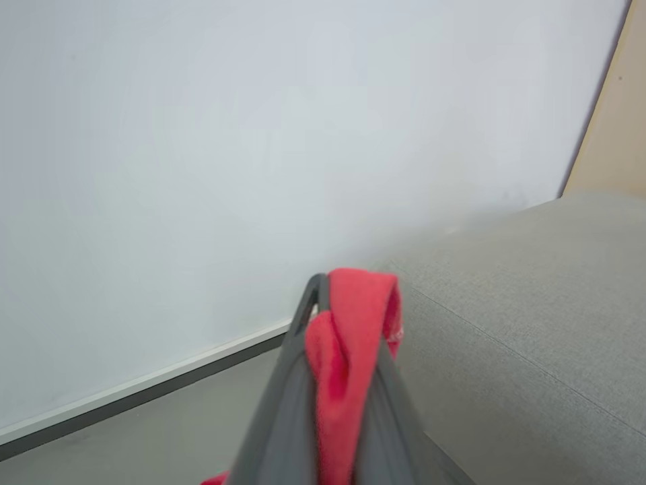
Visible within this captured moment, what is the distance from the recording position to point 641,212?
2.544ft

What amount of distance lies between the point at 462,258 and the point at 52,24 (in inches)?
27.37

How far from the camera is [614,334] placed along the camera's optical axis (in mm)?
412

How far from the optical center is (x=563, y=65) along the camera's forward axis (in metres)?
1.084

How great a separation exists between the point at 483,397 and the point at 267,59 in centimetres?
63.5

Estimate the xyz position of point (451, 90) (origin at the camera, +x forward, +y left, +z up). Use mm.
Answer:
(844, -329, 387)

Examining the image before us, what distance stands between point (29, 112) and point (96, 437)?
588 mm

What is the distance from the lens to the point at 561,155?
4.426 feet

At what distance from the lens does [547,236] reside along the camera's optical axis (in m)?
0.652

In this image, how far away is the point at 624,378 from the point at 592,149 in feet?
3.994

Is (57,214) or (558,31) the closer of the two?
(57,214)

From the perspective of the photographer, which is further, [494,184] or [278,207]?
[494,184]

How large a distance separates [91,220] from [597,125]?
63.17 inches

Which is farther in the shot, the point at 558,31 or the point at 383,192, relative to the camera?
the point at 558,31

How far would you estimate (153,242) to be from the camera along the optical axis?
1.900ft

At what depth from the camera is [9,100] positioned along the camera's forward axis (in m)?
0.412

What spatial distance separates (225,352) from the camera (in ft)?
2.460

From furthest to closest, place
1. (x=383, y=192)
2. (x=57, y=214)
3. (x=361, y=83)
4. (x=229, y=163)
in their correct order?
(x=383, y=192)
(x=361, y=83)
(x=229, y=163)
(x=57, y=214)

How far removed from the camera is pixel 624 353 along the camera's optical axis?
38.8 cm

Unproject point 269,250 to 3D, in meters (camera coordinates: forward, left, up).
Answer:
(0.724, 0.117, -0.019)

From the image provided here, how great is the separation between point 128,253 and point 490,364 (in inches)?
23.61

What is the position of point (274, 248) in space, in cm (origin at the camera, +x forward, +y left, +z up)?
(73.1, 10.6, -1.4)

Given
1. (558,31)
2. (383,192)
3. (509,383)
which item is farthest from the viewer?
(558,31)
